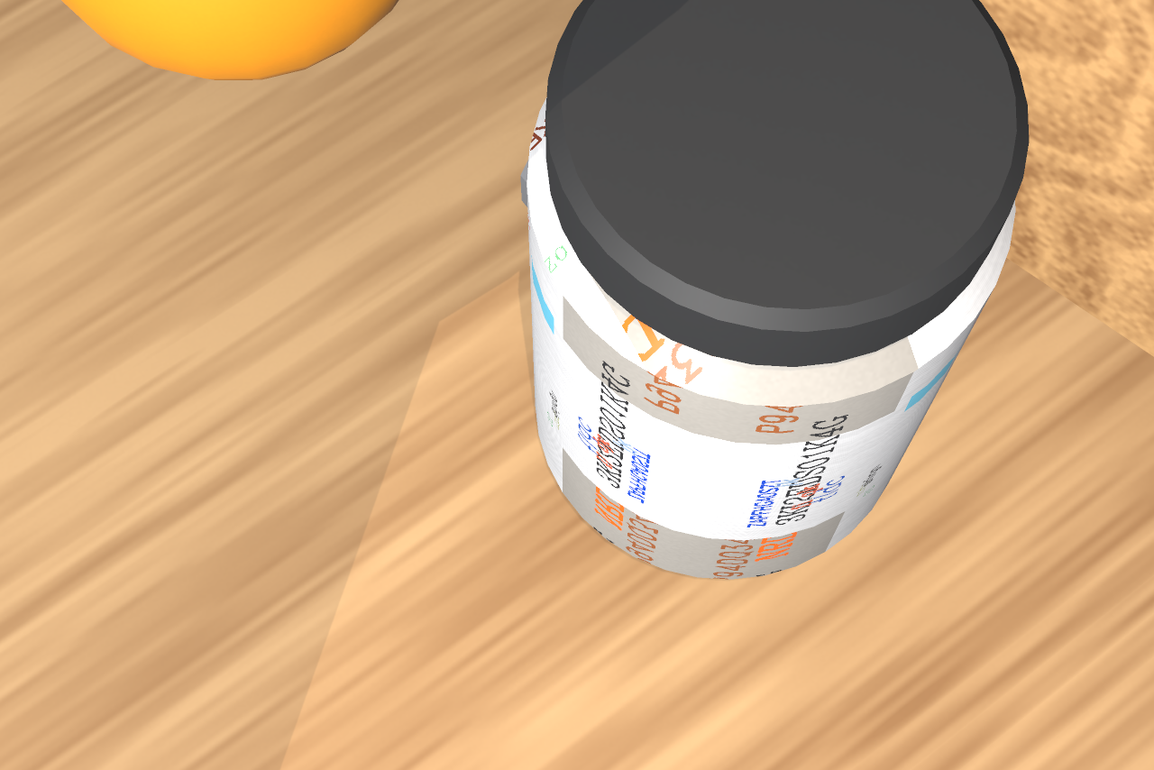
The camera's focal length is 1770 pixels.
> Estimate the true distance between the jar at x=759, y=260 and the spot at pixel x=233, y=90.
A) 6.5 inches B) 10.5 inches
A) 6.5 inches
> What's the distance to the jar at x=759, y=260 from the camera position?
A) 3.9 inches B) 8.3 inches C) 12.1 inches D) 5.7 inches
B) 8.3 inches
> How far away from the viewer does the spot at pixel x=233, y=90 sit?
A) 13.5 inches B) 8.6 inches
A) 13.5 inches
> How far does the spot at pixel x=567, y=390 lie from the point of view of this shot?
A) 10.2 inches B) 5.2 inches
A) 10.2 inches
> Say the depth of the spot at pixel x=574, y=77.
A) 8.6 inches B) 16.2 inches C) 2.5 inches D) 4.6 inches
A) 8.6 inches
> Could you figure out which of the spot at pixel x=792, y=510 and the spot at pixel x=780, y=14 is farther away?
A) the spot at pixel x=780, y=14 B) the spot at pixel x=792, y=510
B) the spot at pixel x=792, y=510
> Report the depth value at the spot at pixel x=364, y=41.
A) 1.5 inches B) 3.1 inches C) 13.7 inches D) 6.5 inches
C) 13.7 inches
> Let me know whether the spot at pixel x=1018, y=394 is farther from the camera than 22 inches.
A) Yes B) No
B) No
